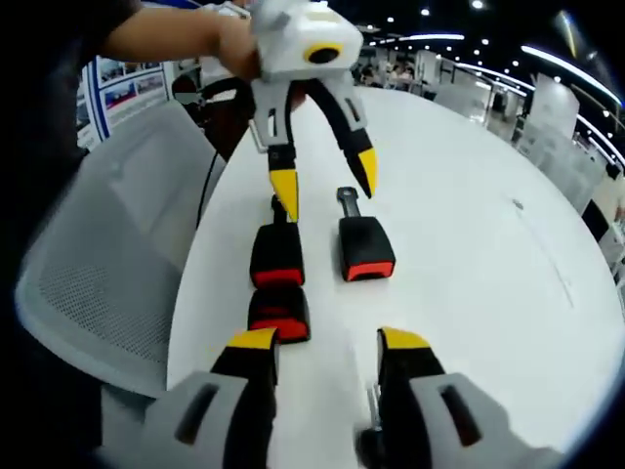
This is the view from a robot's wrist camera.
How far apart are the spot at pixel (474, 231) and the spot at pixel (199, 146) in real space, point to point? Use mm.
approx 496 millimetres

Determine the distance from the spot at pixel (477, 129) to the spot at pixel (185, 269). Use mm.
My estimate is 1236 millimetres.

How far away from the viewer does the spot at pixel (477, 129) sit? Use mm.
706 millimetres from the camera.

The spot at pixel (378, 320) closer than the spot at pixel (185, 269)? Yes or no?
yes

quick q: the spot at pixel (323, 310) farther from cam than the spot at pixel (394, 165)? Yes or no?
no

